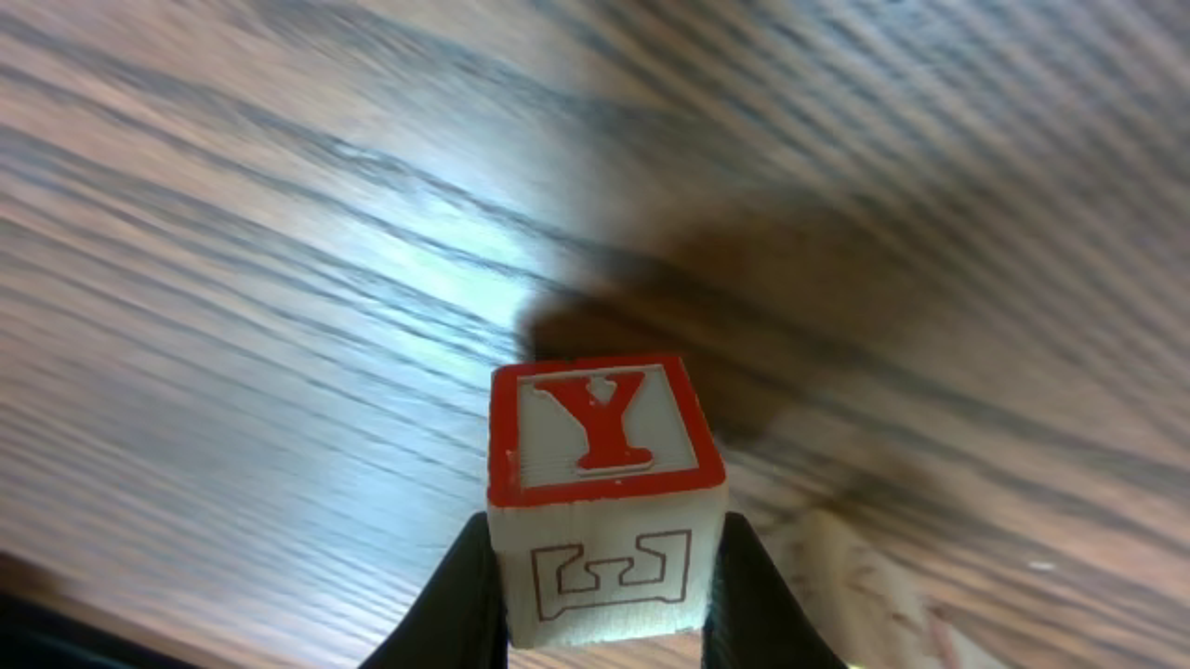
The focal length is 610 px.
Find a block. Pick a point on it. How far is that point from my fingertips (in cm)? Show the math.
Where the fingertips would meet: pixel (591, 549), depth ~ 9.5 cm
Block: pixel (605, 463), depth ~ 8.2 cm
Ahead = object depth - fingertip depth = 8.2 - 9.5 = -1.3 cm
Right of the fingertips ~ 0.2 cm
Down from the fingertips ~ -1.6 cm
Total distance = sqrt(ahead**2 + right**2 + down**2) = sqrt((-1.3)**2 + 0.2**2 + (-1.6)**2) = 2.1 cm
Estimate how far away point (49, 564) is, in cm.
15.7
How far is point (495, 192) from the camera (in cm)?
8.7
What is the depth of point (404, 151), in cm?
8.5
